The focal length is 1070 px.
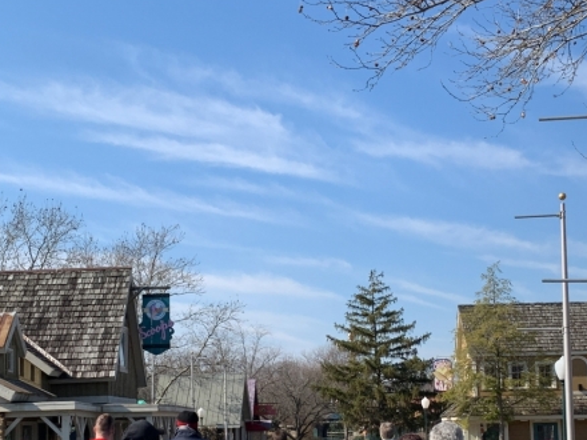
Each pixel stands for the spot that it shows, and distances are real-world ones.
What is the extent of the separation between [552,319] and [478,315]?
35.6 ft

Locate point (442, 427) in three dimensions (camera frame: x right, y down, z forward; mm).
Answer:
(928, 1293, 6602)

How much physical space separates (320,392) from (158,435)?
61.2m

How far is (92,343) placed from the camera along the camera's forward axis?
32.2m

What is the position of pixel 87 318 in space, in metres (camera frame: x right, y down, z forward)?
(-6.36, 3.04, 32.99)

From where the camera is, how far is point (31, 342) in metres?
31.9

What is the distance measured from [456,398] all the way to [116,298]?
2092 cm

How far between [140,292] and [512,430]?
79.9 ft

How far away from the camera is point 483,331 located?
157 feet

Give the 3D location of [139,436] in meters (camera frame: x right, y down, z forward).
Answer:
(-0.98, 1.37, 6.70)

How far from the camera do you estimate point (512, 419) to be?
49400 mm

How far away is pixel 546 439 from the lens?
5549 centimetres

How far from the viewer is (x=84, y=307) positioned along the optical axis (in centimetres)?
3331

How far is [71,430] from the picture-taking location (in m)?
26.6

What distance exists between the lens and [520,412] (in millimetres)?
49462

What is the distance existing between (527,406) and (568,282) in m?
27.4

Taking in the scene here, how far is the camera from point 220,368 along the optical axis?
77.6 metres
